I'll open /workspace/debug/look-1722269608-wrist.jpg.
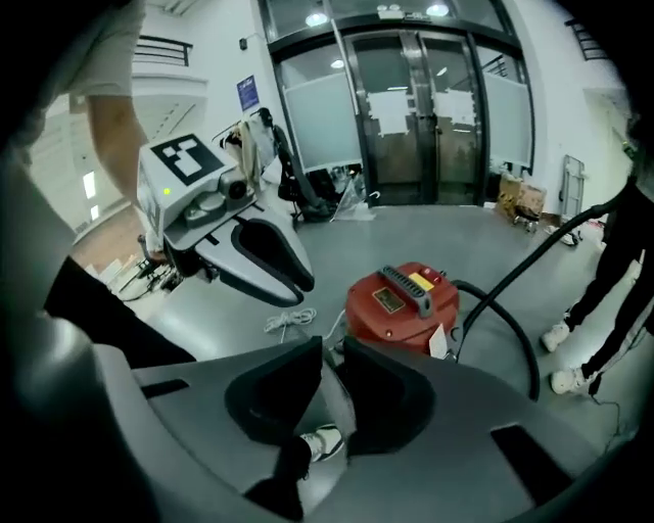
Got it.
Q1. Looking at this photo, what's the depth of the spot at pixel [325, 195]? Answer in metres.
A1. Seen from the camera, the spot at pixel [325, 195] lies at a depth of 2.42 m.

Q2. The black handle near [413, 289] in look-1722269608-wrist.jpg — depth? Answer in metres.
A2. The black handle near [413, 289] in look-1722269608-wrist.jpg appears at a camera distance of 0.27 m.

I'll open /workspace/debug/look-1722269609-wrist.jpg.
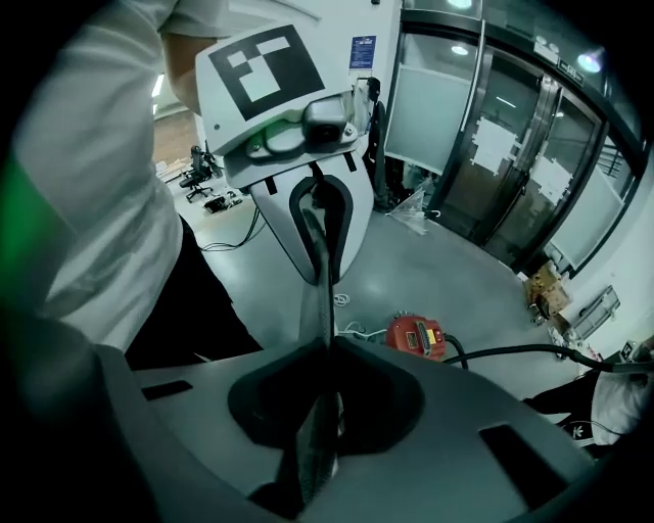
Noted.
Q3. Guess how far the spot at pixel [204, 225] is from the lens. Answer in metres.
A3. Along the camera's viewing axis, the spot at pixel [204, 225] is 1.86 m out.

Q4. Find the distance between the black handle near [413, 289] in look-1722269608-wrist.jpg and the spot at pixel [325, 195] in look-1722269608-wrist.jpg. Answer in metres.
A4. The Euclidean distance from the black handle near [413, 289] in look-1722269608-wrist.jpg to the spot at pixel [325, 195] in look-1722269608-wrist.jpg measures 2.43 m.

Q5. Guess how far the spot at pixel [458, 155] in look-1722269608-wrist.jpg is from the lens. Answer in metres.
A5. The estimated depth of the spot at pixel [458, 155] in look-1722269608-wrist.jpg from the camera is 1.38 m.

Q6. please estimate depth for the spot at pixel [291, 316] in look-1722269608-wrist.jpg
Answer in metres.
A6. The scene depth at the spot at pixel [291, 316] in look-1722269608-wrist.jpg is 0.83 m.

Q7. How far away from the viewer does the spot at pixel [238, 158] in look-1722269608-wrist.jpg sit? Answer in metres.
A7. From the lens, the spot at pixel [238, 158] in look-1722269608-wrist.jpg is about 1.46 m away.

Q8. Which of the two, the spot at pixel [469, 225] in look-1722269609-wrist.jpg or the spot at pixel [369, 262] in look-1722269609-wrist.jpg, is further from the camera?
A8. Of the spot at pixel [469, 225] in look-1722269609-wrist.jpg and the spot at pixel [369, 262] in look-1722269609-wrist.jpg, the more distant from the viewpoint is the spot at pixel [469, 225] in look-1722269609-wrist.jpg.

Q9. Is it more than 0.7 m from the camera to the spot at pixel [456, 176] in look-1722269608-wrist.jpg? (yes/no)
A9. yes

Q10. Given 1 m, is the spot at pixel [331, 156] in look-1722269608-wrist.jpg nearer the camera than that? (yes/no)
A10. no

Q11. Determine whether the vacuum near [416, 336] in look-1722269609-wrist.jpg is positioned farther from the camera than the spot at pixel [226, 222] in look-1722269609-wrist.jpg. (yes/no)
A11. no

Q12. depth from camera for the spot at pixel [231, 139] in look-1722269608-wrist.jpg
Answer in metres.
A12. The spot at pixel [231, 139] in look-1722269608-wrist.jpg appears at a camera distance of 1.36 m.

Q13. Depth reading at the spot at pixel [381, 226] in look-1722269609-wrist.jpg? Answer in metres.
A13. The camera sees the spot at pixel [381, 226] in look-1722269609-wrist.jpg at a depth of 1.78 m.

